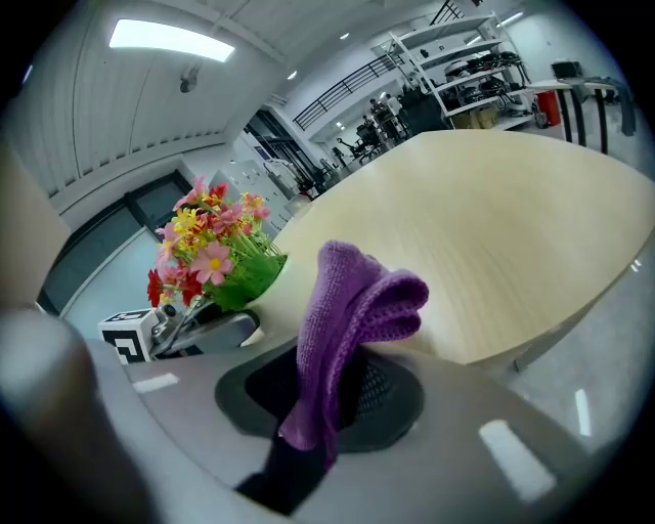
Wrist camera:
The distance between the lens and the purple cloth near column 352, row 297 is 7cm.
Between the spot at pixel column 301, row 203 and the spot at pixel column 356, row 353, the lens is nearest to the spot at pixel column 356, row 353.
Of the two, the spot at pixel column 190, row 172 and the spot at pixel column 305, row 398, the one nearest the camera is the spot at pixel column 305, row 398.
